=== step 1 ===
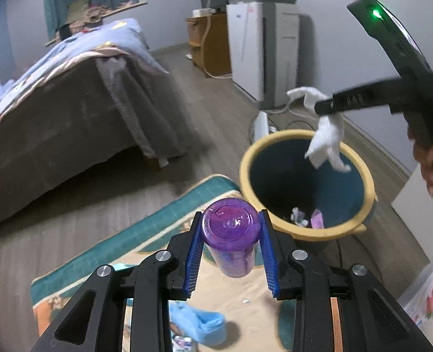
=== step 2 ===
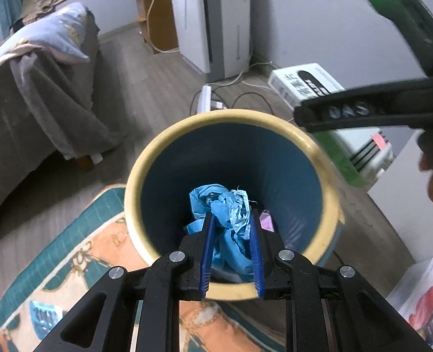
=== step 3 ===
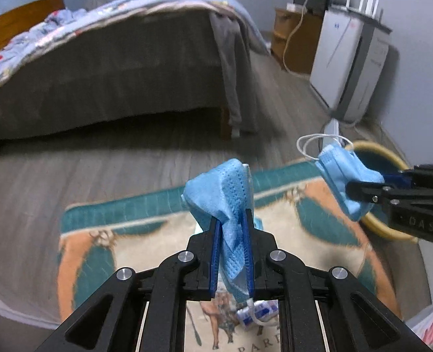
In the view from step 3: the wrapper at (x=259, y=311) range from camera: 0.21 meters.
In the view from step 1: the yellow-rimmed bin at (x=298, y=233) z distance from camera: 0.26 meters.
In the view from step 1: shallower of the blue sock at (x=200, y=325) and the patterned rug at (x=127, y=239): The blue sock.
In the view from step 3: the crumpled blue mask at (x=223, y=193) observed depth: 0.11 meters.
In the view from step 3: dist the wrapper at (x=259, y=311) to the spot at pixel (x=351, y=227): 0.20 meters.
